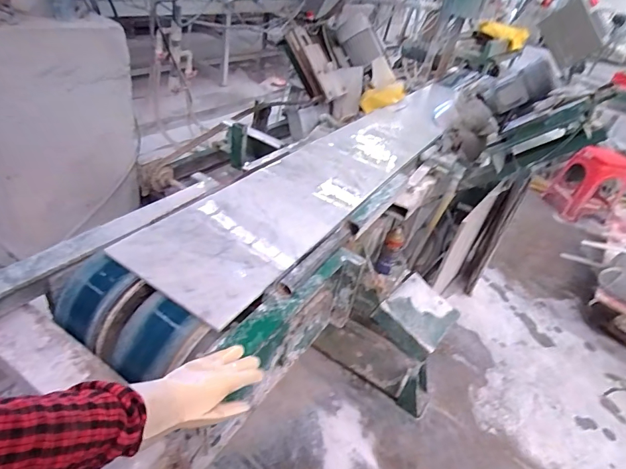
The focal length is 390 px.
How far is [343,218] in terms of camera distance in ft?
3.28

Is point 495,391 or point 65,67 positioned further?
point 495,391

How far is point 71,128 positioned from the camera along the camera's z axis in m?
1.27

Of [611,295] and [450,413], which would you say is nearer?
[450,413]

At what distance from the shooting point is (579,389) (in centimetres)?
165.2

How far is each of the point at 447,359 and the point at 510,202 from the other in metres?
0.72

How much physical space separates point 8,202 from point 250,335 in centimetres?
120.4

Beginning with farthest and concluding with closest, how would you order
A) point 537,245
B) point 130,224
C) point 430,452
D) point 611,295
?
point 537,245 > point 611,295 > point 430,452 > point 130,224

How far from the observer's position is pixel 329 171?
1.19 m

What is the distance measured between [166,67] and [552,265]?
98.73 inches

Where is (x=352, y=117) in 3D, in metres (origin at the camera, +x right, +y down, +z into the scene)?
(0.161, -0.479, 1.595)

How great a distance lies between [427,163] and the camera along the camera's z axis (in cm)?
144.7

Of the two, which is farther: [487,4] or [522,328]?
[487,4]

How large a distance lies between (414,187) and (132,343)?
3.242 ft

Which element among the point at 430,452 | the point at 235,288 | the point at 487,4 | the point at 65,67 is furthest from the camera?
the point at 487,4

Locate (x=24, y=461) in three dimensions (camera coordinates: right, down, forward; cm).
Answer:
(-24.7, 19.4, 33.4)

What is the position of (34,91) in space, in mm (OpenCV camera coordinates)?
(-794, -410, 1112)

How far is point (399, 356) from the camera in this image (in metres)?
1.33

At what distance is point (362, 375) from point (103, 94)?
4.410 feet

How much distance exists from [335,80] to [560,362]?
63.25 inches

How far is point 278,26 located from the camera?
234.4 cm

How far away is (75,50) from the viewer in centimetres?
115.7

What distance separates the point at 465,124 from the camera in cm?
158.9
